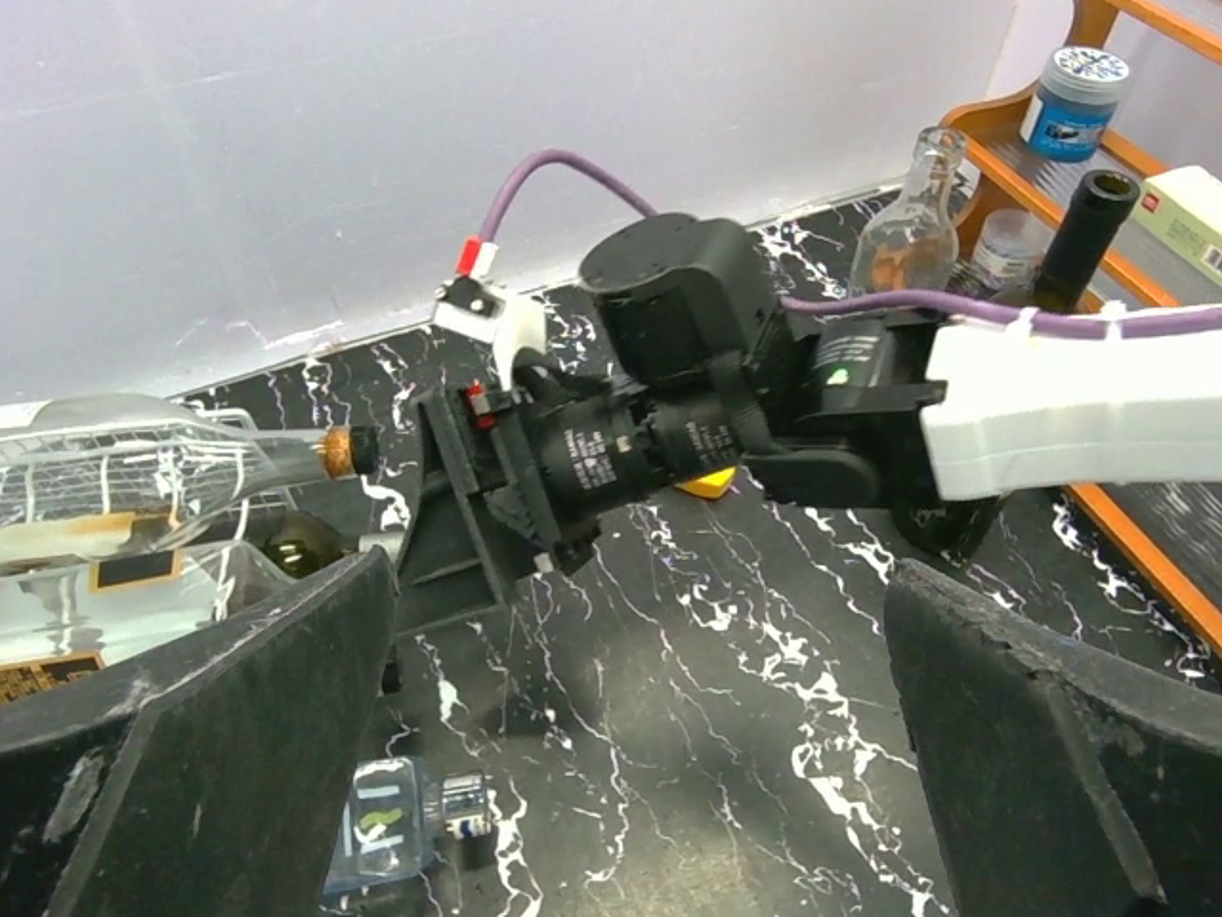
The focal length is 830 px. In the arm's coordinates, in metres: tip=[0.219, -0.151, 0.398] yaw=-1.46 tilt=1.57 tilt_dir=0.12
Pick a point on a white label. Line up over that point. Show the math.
White label: pixel (6, 415)
Spot straight below the gripper: below the image
Gap right in the image ≈ -0.325 m
Gap up in the image ≈ 0.211 m
Image right, in the arm's axes = (cos(yaw), sin(yaw)) = (cos(-1.46), sin(-1.46)) = (0.111, -0.994)
Image up, in the arm's axes = (-sin(yaw), cos(yaw)) = (0.994, 0.111)
Move = gap right × image right + gap up × image up = -0.325 × (0.111, -0.994) + 0.211 × (0.994, 0.111) = (0.174, 0.346) m
Goal = tip + move = (0.219, -0.151) + (0.174, 0.346) = (0.393, 0.195) m
Length of the move = √(0.174² + 0.346²) = 0.387 m
Lined up before the move (within 0.02 m)? 0.387 ≥ 0.02, so no
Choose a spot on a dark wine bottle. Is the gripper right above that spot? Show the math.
Dark wine bottle: pixel (1110, 191)
Spot straight below the gripper: below the image
Gap right in the image ≈ 0.249 m
Gap up in the image ≈ 0.304 m
Image right, in the arm's axes = (cos(yaw), sin(yaw)) = (cos(-1.46), sin(-1.46)) = (0.111, -0.994)
Image up, in the arm's axes = (-sin(yaw), cos(yaw)) = (0.994, 0.111)
Move = gap right × image right + gap up × image up = 0.249 × (0.111, -0.994) + 0.304 × (0.994, 0.111) = (0.330, -0.214) m
Goal = tip + move = (0.219, -0.151) + (0.330, -0.214) = (0.549, -0.365) m
Length of the move = √(0.330² + (-0.214)²) = 0.393 m
Lined up (within 0.02 m)? 0.393 ≥ 0.02, so no
